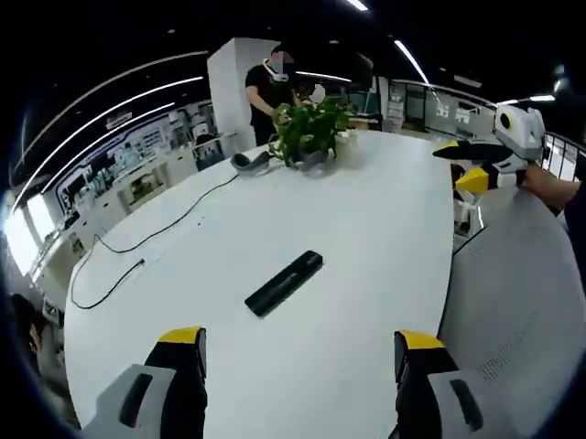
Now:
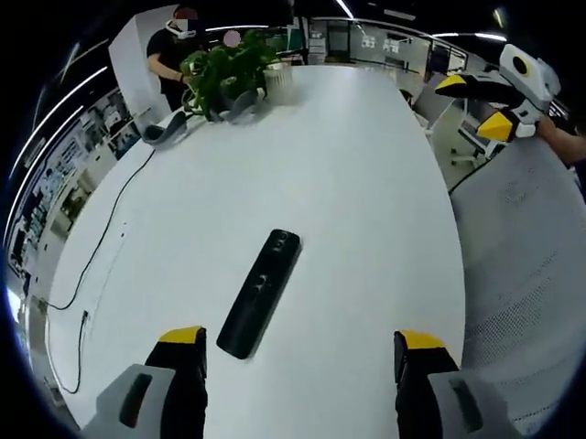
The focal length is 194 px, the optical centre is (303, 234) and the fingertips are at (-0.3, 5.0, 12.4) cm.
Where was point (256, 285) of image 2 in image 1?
[285, 277]
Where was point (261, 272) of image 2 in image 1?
[291, 270]
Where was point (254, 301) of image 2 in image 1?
[280, 285]
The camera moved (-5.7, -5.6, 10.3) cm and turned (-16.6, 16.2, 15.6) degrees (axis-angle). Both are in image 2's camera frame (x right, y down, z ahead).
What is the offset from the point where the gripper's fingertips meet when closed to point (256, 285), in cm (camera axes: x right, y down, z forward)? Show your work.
Same point in image 1: (285, 277)
Lens distortion: small
With the camera's turn undone = (285, 277) rotated by (16.6, -16.2, -15.6) degrees = (233, 232)
Disparity in y = 232 - 285 = -53 px
Pixels from centre = 232 - 234 = -2 px
Depth = (focal length * move down - pixels from centre * move ahead) / disparity = (194 * (-5.6) - (-2) * 10.3) / (-53) = (-1086.4 - (-20.6)) / (-53) = -1065.8 / (-53) = 20.1 cm
Right of the camera ~ -5.1 cm
Down from the camera ~ 5.5 cm
Offset = (right, down, depth) - fingertips = (-5.1, 5.5, 20.1) - (-0.3, 5.0, 12.4) = (-4.8, 0.5, 7.7) cm
If I closed now, would that point be between the fingertips? no
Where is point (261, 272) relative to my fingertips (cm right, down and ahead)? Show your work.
Same point in image 1: (291, 270)
Lens distortion: small
With the camera's turn undone = (291, 270) rotated by (16.6, -16.2, -15.6) degrees = (237, 224)
Disparity in y = 224 - 272 = -48 px
Pixels from centre = 224 - 234 = -10 px
Depth = (focal length * move down - pixels from centre * move ahead) / disparity = (194 * (-5.6) - (-10) * 10.3) / (-48) = (-1086.4 - (-103)) / (-48) = -983.4 / (-48) = 20.5 cm
Right of the camera ~ -4.6 cm
Down from the camera ~ 4.1 cm
Offset = (right, down, depth) - fingertips = (-4.6, 4.1, 20.5) - (-0.3, 5.0, 12.4) = (-4.3, -0.9, 8.1) cm
If I closed now, would that point be between the fingertips? no
